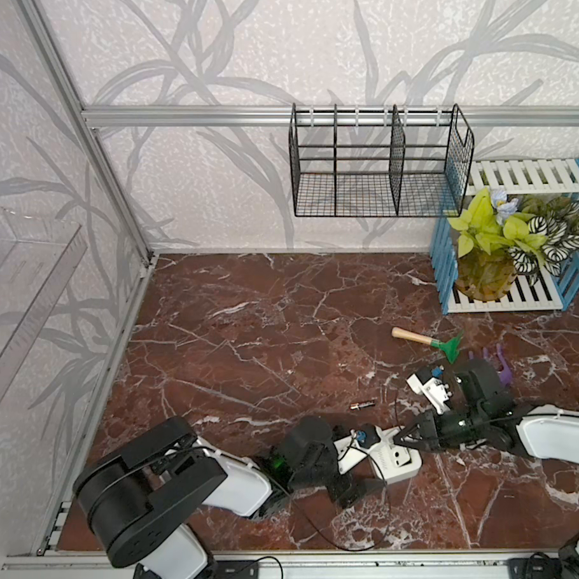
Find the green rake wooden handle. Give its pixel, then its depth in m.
(450, 346), 1.045 m
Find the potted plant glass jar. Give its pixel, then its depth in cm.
(506, 240), 91.7 cm
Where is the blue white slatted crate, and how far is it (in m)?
(552, 288), 1.134 m
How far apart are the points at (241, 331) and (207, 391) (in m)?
0.159
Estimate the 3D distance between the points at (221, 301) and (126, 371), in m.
0.259
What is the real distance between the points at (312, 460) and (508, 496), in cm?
38.2
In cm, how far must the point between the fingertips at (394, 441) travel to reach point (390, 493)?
9.4
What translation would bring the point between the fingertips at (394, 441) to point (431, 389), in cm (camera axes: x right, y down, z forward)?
6.4, -9.7, -1.1
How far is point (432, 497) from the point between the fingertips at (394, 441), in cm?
11.9
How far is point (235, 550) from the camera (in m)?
0.791
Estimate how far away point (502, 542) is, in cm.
79.6
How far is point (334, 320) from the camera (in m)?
1.090
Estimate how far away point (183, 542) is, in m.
0.571
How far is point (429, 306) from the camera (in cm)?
112.5
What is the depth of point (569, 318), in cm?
110.1
